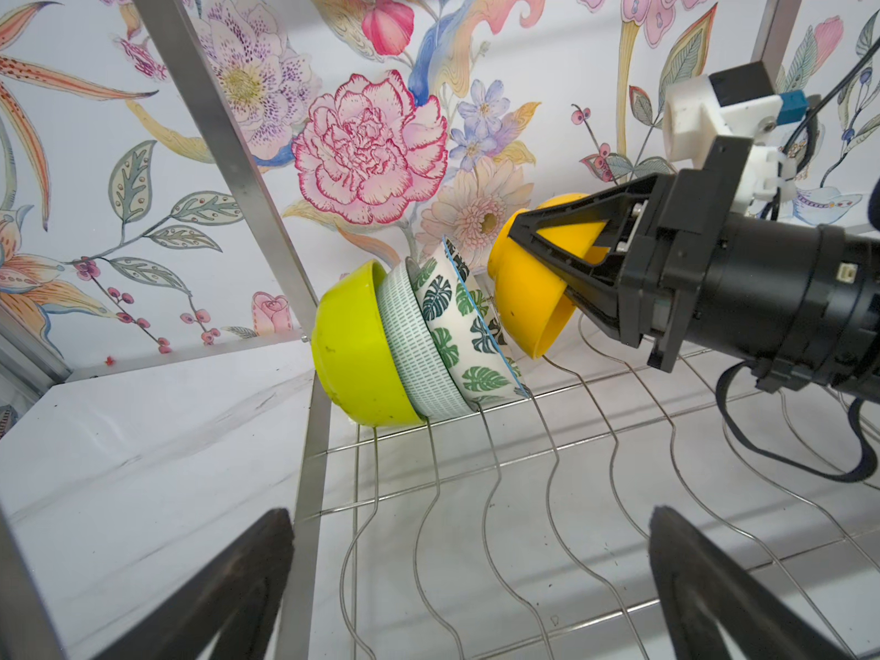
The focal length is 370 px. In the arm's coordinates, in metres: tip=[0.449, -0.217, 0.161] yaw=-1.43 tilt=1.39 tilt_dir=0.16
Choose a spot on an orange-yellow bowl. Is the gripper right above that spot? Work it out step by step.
Orange-yellow bowl: pixel (524, 303)
Where the gripper would land: below the image
Error right in the image ≈ 0.032 m
Error up in the image ≈ 0.139 m
Image right, in the arm's axes = (cos(yaw), sin(yaw)) = (cos(-1.43), sin(-1.43)) = (0.140, -0.990)
Image up, in the arm's axes = (-sin(yaw), cos(yaw)) = (0.990, 0.140)
Move = error right × image right + error up × image up = 0.032 × (0.140, -0.990) + 0.139 × (0.990, 0.140) = (0.142, -0.012) m
Goal = tip + move = (0.449, -0.217) + (0.142, -0.012) = (0.591, -0.229) m
Distance to move = √(0.142² + (-0.012)²) = 0.143 m
Lined up (within 0.02 m)? 0.143 ≥ 0.02, so no
